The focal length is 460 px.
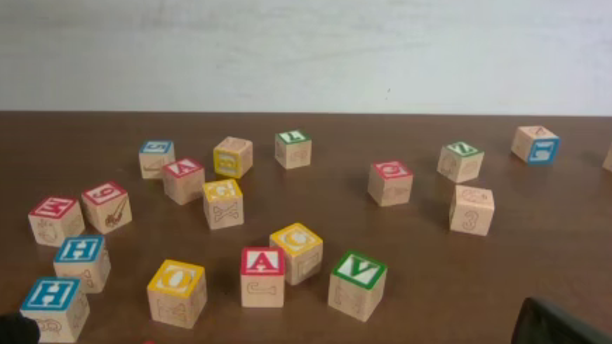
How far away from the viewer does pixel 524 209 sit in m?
0.446

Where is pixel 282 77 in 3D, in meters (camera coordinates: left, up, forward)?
(0.032, 0.123, 0.600)

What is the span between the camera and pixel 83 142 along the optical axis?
0.528m

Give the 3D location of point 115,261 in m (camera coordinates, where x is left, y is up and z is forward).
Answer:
(0.152, -0.072, 0.351)

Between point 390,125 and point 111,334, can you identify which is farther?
point 390,125

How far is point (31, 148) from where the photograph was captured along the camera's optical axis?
0.509m

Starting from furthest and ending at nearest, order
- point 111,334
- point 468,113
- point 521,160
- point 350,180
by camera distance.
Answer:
point 468,113 → point 521,160 → point 350,180 → point 111,334

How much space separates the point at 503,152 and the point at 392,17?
20.7 cm

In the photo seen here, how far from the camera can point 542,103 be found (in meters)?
0.636

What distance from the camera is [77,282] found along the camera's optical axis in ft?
0.939

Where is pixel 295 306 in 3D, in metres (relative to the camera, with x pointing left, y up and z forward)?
(0.008, -0.096, 0.324)

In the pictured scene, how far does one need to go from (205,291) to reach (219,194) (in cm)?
9.8

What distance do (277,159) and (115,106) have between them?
0.265 meters

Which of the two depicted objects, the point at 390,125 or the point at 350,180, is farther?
the point at 390,125

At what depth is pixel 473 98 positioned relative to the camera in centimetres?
62.9

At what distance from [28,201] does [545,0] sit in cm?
61.8

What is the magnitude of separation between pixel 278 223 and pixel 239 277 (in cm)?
7.6

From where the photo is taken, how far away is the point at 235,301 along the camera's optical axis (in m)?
0.324

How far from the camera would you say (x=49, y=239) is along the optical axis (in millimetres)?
359

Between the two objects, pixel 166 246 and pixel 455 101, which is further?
pixel 455 101

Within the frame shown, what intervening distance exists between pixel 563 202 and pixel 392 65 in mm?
257

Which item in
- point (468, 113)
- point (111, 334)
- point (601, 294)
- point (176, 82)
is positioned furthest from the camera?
point (468, 113)

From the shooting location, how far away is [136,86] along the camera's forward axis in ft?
1.954
